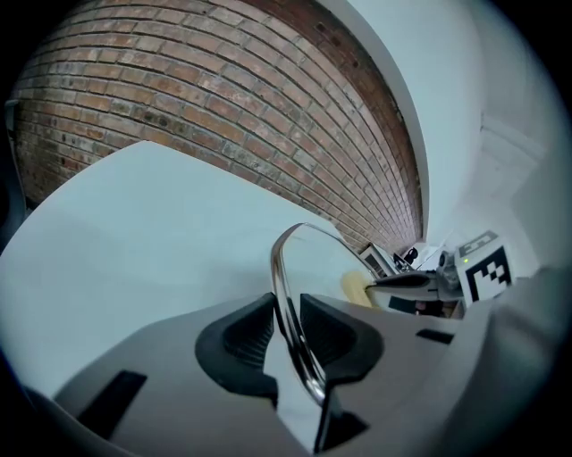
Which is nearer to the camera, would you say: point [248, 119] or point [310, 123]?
Point [248, 119]

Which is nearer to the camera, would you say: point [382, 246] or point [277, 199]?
Point [277, 199]

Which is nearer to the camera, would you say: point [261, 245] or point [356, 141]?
Point [261, 245]

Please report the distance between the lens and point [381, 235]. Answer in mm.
Approximately 1247 millimeters

